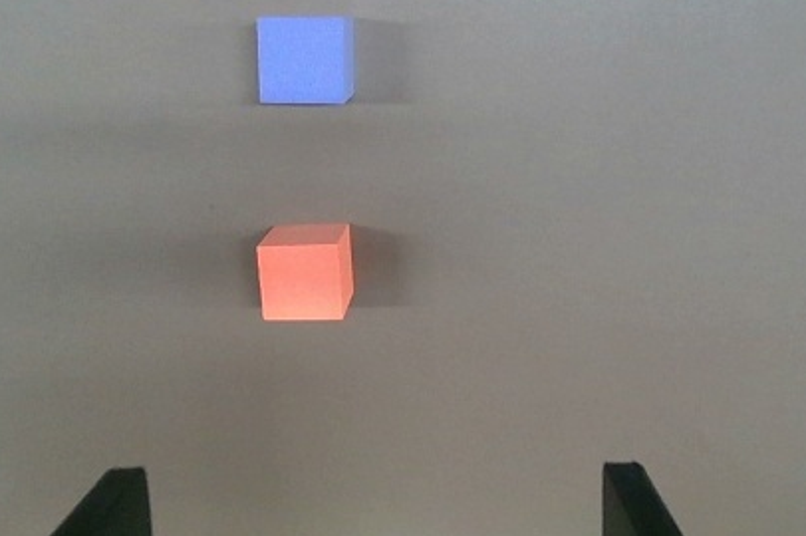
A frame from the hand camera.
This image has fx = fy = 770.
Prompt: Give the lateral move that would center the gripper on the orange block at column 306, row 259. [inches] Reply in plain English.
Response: Maybe 3 inches to the left.

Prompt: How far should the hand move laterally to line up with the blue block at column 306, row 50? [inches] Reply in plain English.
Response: Something like 3 inches to the left.

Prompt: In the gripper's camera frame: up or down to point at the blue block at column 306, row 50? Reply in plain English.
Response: It's up.

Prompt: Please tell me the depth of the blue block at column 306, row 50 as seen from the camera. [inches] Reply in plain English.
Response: 21 inches from the camera.

